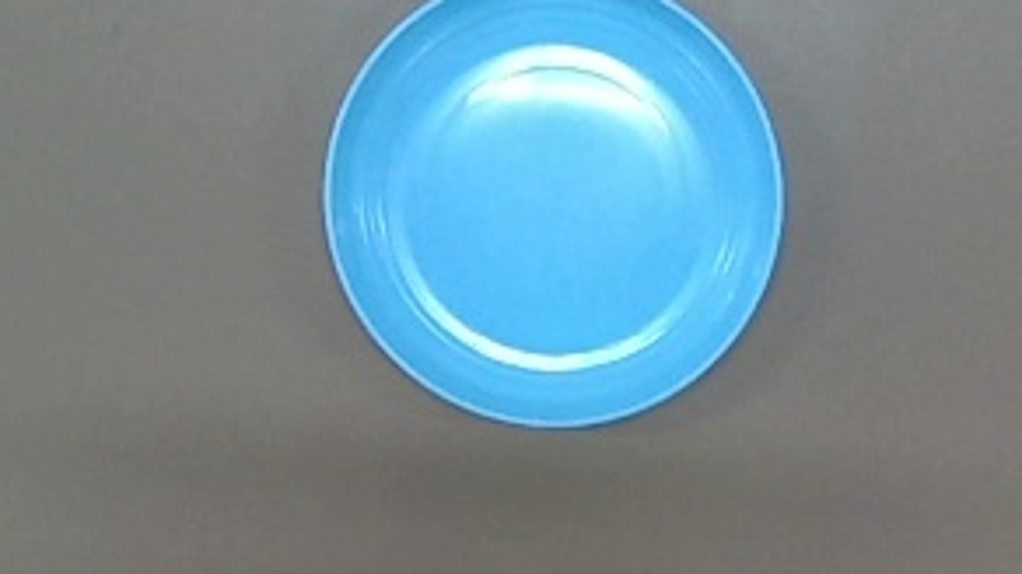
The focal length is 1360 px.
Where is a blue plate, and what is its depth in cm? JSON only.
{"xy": [551, 187], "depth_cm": 60.0}
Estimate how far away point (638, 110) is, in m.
0.59
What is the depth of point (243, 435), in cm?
62.9
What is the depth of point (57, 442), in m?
0.63
